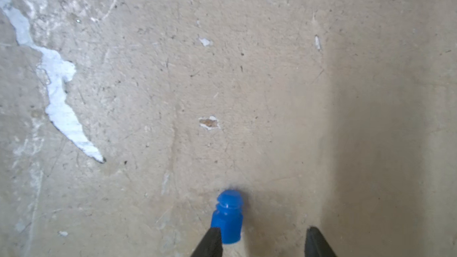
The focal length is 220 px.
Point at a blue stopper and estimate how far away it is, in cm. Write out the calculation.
Location: (227, 220)
Edge pixels: (212, 214), (242, 218)
Size in the image = √((242 − 212)² + (218 − 214)²) = 30 px
True size ≈ 1.5 cm
Depth = focal length × true size / size in the image = 220 × 1.5 / 30 = 11.0 cm
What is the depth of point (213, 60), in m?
0.113
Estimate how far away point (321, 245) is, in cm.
8.1
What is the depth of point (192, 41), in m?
0.111
